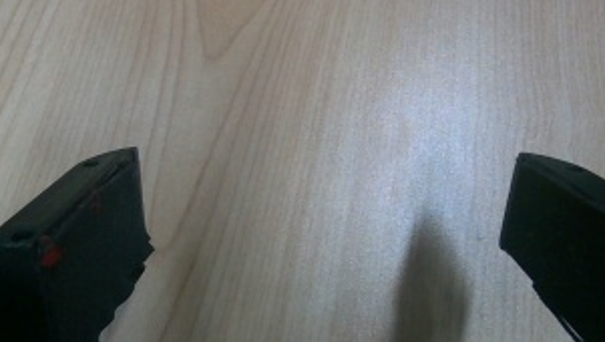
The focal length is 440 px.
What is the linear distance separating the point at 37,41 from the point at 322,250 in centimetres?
10.5

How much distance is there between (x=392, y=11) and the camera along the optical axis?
0.141 m

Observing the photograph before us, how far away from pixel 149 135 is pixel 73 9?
0.051 meters

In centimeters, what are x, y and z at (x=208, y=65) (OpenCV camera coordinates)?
(-2.8, -3.2, 12.9)

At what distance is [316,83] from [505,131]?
0.189 feet

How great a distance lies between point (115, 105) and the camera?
123 millimetres

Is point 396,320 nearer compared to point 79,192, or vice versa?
point 79,192

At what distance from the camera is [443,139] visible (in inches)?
5.05

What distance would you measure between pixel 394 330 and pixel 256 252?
0.131ft

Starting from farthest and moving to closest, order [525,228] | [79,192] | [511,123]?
[511,123], [525,228], [79,192]

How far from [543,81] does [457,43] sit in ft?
0.095

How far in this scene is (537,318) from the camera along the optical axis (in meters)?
0.115

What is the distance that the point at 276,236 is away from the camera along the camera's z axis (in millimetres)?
115

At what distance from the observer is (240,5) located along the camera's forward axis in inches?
5.39

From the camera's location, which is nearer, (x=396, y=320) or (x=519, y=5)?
(x=396, y=320)

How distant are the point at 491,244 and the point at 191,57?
101 mm

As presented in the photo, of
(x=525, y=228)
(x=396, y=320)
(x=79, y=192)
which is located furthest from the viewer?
(x=396, y=320)

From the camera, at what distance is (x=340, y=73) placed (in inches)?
5.20

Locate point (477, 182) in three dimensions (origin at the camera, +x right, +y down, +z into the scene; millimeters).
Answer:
(49, 3, 125)

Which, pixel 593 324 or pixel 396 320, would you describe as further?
pixel 396 320

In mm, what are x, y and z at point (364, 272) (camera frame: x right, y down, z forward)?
(16, 26, 115)

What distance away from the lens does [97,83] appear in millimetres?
125

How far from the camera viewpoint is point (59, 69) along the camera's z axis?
4.92 inches
